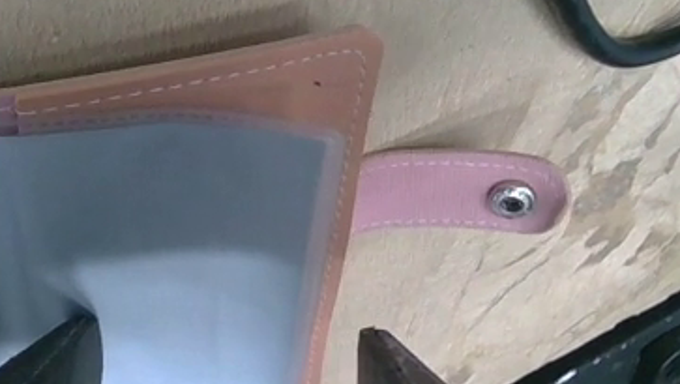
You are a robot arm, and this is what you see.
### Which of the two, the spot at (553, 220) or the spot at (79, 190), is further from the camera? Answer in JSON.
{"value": "spot at (553, 220)"}

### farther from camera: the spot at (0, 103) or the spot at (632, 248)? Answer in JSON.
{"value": "spot at (632, 248)"}

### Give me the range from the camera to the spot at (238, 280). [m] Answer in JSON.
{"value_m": 0.148}

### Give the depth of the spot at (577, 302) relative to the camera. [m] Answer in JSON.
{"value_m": 0.283}

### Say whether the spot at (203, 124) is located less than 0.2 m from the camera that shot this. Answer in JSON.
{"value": true}

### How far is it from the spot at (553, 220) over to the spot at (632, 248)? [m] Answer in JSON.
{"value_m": 0.090}

